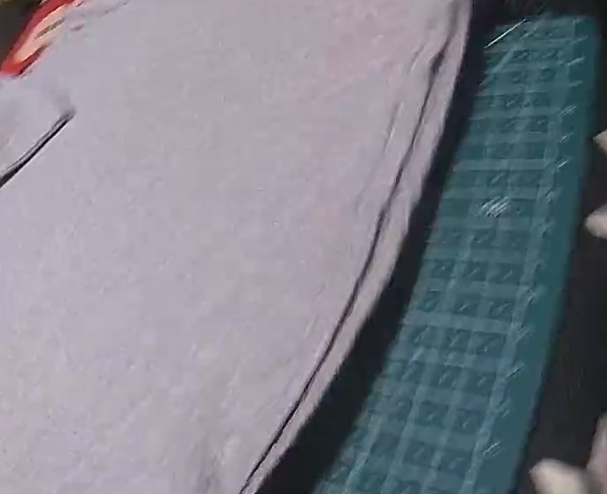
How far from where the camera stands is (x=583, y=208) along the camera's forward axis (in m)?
0.166

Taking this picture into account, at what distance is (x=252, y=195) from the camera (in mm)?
238

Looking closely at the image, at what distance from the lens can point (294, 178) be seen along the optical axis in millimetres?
229

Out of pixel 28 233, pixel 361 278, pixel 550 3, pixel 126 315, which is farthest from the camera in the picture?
pixel 28 233

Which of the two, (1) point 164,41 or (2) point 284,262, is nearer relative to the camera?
(2) point 284,262

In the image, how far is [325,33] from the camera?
0.269 meters

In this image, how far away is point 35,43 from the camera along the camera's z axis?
0.559m

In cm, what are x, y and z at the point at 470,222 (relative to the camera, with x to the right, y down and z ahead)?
(4.7, -0.8, 18.2)

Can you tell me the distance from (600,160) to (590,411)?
0.070m

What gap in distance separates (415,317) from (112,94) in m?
0.256

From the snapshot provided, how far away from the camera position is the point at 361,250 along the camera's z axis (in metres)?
0.193

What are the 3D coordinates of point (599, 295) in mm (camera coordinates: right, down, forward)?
(75, 9, 154)

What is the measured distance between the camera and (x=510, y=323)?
159 millimetres

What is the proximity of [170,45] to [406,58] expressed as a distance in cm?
16.8

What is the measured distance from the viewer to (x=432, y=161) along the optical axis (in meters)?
0.200

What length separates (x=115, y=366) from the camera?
0.228 m

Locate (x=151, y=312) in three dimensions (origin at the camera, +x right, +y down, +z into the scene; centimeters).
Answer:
(-5.5, 2.3, 23.5)

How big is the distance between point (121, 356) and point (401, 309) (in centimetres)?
10.8

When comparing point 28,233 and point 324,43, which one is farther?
point 28,233

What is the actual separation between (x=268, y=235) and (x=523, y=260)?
88mm

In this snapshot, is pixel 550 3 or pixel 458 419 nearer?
pixel 458 419

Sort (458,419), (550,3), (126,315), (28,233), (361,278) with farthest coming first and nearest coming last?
(28,233), (126,315), (550,3), (361,278), (458,419)

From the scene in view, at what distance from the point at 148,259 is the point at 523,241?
146 millimetres
